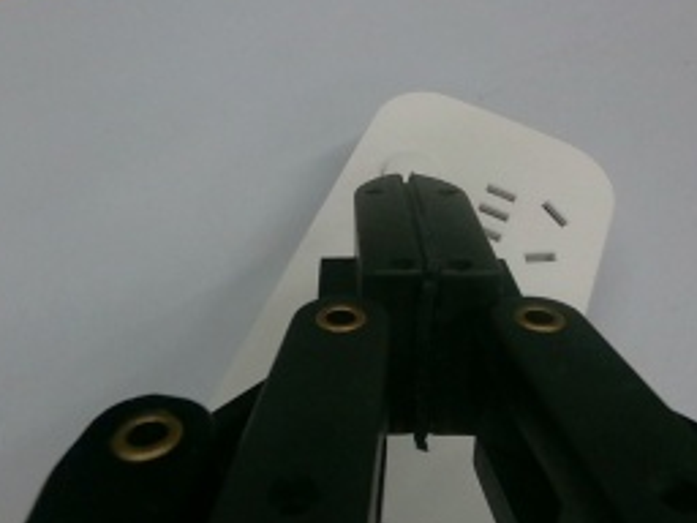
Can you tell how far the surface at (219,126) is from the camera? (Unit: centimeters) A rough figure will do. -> about 19cm
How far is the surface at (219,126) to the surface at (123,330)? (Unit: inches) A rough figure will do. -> about 3in
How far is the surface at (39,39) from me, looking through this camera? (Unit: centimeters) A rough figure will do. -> about 21cm
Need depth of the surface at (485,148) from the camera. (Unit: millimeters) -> about 159mm
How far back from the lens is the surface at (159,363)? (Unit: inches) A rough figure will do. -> about 6in
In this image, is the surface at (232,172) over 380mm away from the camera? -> no
